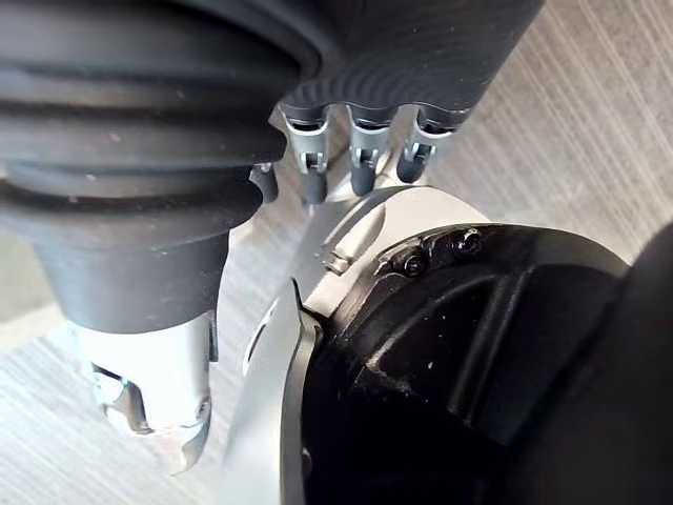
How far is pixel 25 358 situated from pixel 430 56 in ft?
3.282

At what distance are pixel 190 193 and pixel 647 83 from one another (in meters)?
0.654

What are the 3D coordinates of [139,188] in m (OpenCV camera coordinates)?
(-0.029, -0.012, 0.048)

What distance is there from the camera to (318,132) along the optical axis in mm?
129

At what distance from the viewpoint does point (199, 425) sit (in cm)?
9.3

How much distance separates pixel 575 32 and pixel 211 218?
602mm

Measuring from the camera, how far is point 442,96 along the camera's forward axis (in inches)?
3.67

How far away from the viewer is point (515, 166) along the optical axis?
1.593 ft

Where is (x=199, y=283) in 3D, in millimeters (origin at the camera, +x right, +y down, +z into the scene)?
(-25, 3, 61)

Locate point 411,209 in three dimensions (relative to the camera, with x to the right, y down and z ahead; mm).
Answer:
(33, -22, 125)

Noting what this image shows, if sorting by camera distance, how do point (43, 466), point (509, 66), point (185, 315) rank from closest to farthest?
point (185, 315) < point (509, 66) < point (43, 466)

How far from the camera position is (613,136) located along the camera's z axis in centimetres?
45.9

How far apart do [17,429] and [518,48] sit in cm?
134.8

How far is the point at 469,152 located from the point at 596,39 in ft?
0.698

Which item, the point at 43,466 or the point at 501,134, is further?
the point at 43,466

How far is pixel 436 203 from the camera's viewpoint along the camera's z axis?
0.426 feet

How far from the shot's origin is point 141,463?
2.585 ft

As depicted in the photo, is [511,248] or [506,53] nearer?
[506,53]

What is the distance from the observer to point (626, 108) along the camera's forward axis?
0.447 metres

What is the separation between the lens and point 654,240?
6.9cm

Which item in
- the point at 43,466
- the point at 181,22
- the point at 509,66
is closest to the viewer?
the point at 181,22

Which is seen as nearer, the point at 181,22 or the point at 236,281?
the point at 181,22

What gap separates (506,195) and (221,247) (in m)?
0.541
